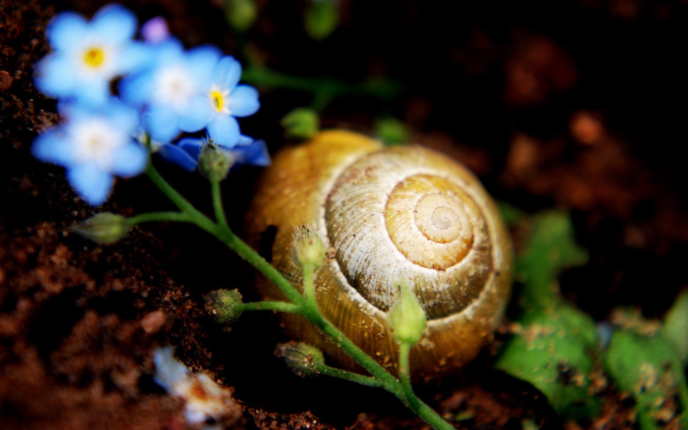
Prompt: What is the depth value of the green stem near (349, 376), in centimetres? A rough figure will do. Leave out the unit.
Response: 5

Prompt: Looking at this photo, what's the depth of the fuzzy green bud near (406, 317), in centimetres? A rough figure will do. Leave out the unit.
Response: 5

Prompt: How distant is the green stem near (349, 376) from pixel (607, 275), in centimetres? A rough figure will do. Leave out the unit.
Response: 4

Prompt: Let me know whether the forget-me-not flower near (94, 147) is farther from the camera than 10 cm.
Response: no

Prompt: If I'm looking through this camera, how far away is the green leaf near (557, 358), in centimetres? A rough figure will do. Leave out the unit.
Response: 6

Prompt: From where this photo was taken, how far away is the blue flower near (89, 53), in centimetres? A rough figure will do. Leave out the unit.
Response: 5

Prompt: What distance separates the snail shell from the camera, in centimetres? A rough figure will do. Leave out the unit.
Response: 5

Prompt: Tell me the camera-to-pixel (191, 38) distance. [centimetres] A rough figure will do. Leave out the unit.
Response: 7

